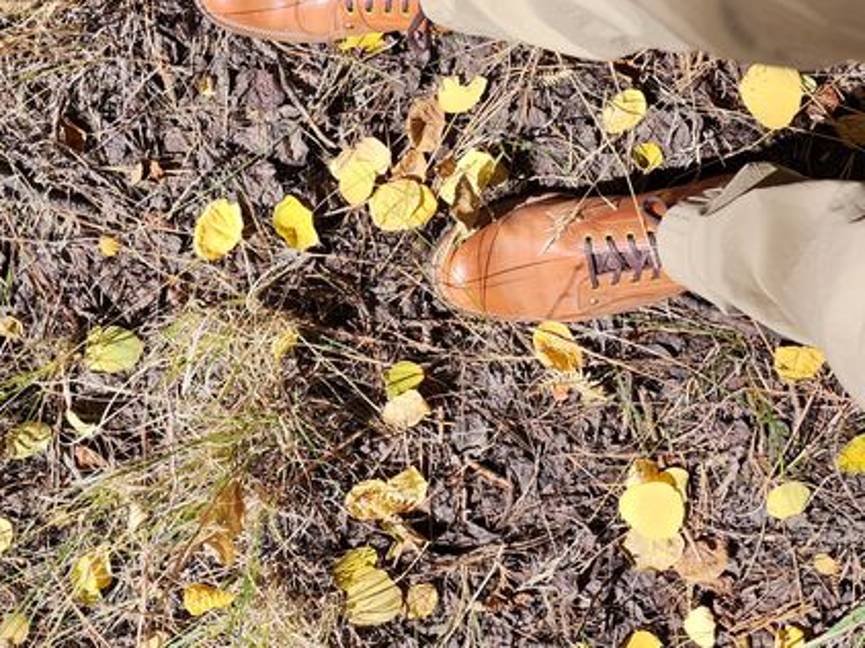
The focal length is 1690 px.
Does the brown leather boot at column 562, row 259 surpass 0.05 m in width? Return a boolean.
=> True
How long is the yellow fallen leaf at column 386, row 497 in reality (m)?
=> 0.07 m
Find the distance between the yellow fallen leaf at column 386, row 497 and the brown leather boot at column 562, row 259. I need it in m.
=> 0.24 m
